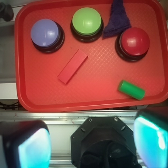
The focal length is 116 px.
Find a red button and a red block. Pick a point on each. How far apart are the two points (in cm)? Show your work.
Red button: at (134, 41), depth ≈ 26.3 cm
Red block: at (72, 66), depth ≈ 28.6 cm
Offset in the image plane ≈ 15.5 cm
Depth offset = 28.6 - 26.3 = 2.3 cm
Distance = √(offset in the image plane² + depth offset²) = √(15.5² + 2.3²) = 15.7 cm
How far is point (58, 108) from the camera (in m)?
0.285
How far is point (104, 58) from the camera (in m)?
0.299
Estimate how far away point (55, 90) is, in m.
0.298
